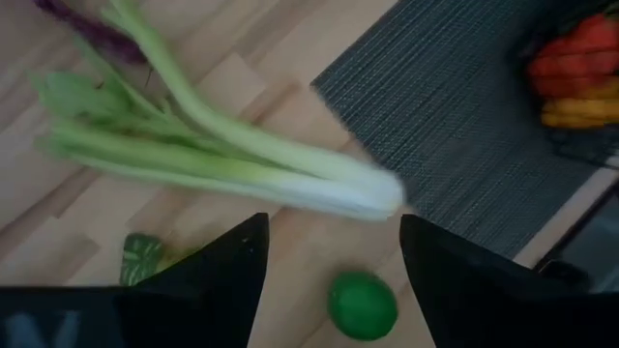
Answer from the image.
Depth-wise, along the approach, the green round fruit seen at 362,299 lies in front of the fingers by 15.5 cm.
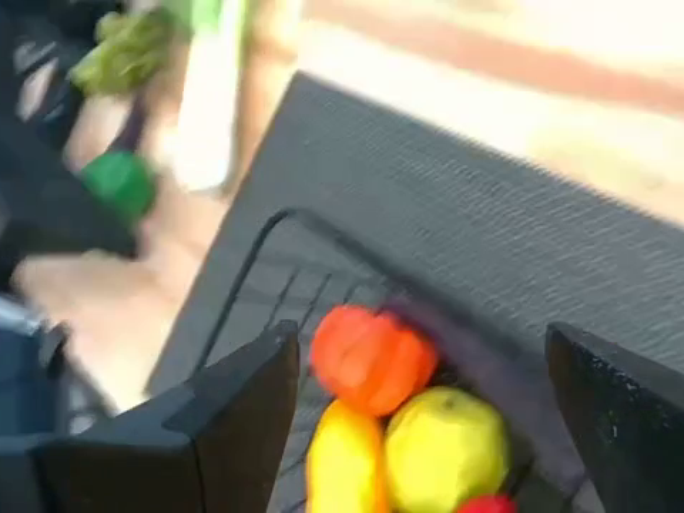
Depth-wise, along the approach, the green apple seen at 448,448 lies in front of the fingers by 9.7 cm.
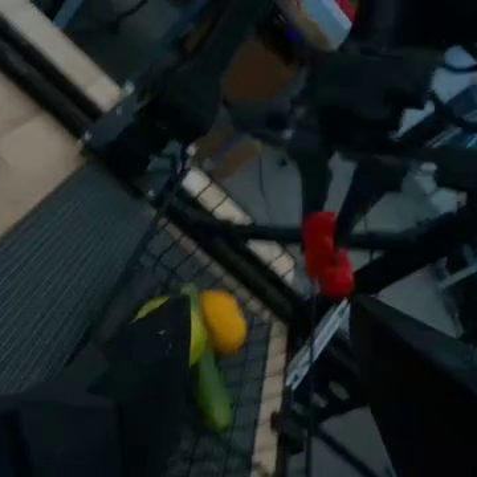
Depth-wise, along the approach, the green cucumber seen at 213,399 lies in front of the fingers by 26.8 cm.
